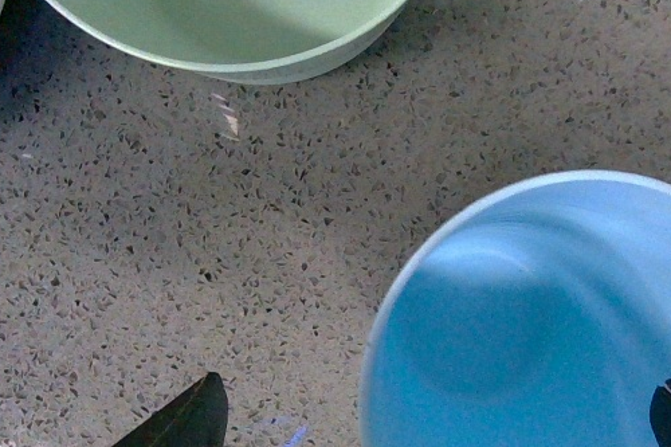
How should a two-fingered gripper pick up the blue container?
Pinch its rim from above
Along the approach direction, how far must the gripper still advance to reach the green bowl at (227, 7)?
11.1 centimetres
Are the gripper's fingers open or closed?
Open
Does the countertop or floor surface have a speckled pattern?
Yes, it's speckled
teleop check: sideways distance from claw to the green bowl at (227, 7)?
5.9 centimetres to the left
